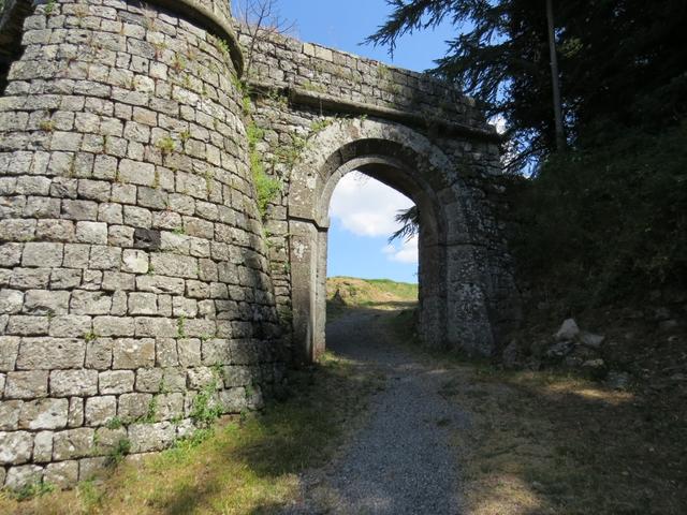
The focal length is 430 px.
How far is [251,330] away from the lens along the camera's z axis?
4.71 m

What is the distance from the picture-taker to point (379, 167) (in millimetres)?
7832

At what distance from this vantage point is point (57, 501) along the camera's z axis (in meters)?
3.08

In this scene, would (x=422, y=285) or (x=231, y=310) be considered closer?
(x=231, y=310)

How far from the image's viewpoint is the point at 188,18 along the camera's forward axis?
5359mm

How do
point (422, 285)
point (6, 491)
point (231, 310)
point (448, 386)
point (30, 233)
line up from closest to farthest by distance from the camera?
point (6, 491) → point (30, 233) → point (231, 310) → point (448, 386) → point (422, 285)

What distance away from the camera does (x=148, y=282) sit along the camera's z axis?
402cm

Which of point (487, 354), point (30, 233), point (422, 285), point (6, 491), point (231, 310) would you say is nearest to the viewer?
point (6, 491)

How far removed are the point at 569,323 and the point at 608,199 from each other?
2140 millimetres

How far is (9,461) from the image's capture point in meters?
3.19

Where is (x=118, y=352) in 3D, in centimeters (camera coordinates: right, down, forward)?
(-194, 82, 371)

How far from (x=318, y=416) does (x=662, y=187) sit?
4963 mm

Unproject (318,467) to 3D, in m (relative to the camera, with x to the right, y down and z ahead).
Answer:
(-0.21, 1.78, 3.66)

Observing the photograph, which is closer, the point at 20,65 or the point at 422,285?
the point at 20,65

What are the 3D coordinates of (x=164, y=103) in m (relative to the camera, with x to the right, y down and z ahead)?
(-1.95, -1.68, 4.71)

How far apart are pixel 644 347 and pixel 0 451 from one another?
6.49 m

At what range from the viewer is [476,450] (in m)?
3.80

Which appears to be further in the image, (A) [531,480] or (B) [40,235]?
(B) [40,235]

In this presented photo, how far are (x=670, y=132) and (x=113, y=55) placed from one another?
725 cm

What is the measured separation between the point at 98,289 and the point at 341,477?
2640 mm

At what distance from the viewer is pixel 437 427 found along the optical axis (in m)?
4.36

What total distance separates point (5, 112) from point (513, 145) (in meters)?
9.39

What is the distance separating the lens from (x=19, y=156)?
4020 mm
